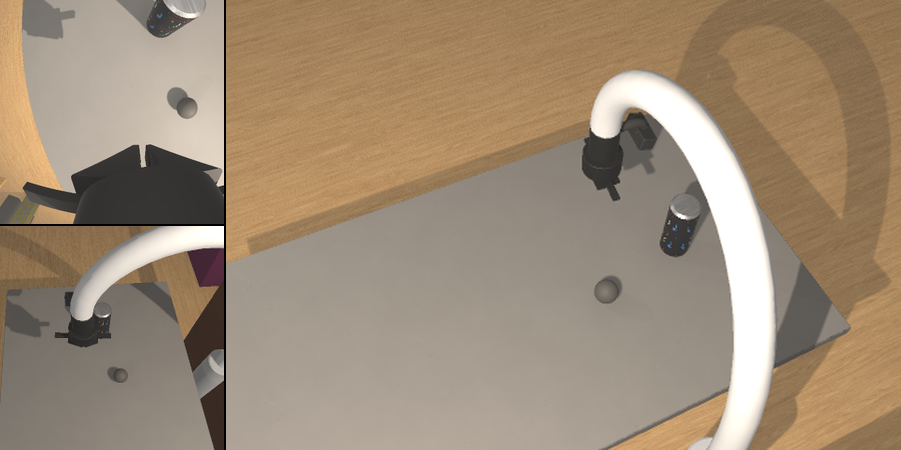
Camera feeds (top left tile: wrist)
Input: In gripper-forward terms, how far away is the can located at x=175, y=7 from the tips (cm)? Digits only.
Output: 5
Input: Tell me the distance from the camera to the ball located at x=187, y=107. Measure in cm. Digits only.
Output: 24
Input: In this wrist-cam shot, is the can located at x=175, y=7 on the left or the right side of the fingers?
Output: right
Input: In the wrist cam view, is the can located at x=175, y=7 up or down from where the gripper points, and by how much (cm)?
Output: 12 up
